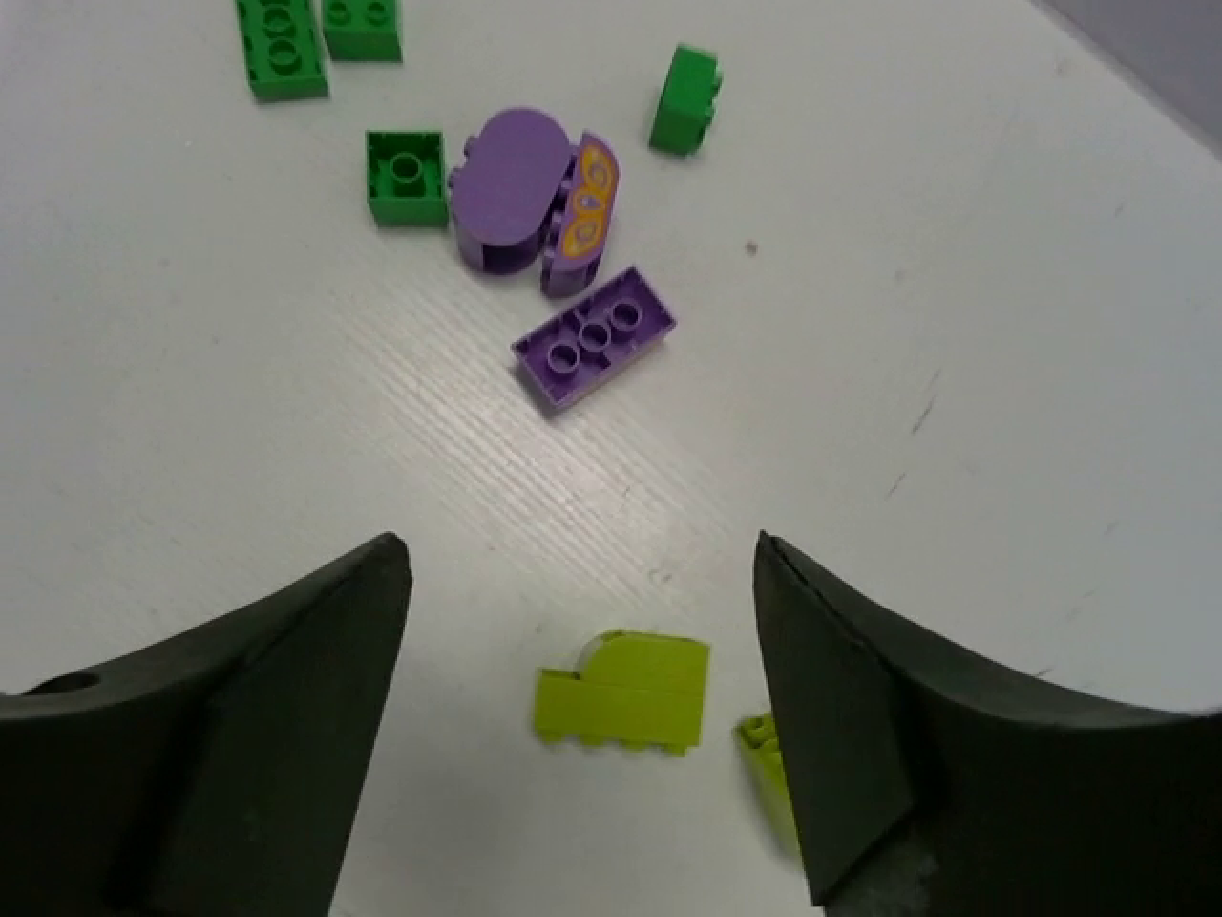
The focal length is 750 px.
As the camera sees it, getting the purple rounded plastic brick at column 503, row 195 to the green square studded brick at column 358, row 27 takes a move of 6.5 centimetres to the left, 7.9 centimetres up and 1.6 centimetres forward.
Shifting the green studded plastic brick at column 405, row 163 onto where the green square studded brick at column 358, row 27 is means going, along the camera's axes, 2.2 centimetres to the left, 6.1 centimetres up and 0.5 centimetres forward.
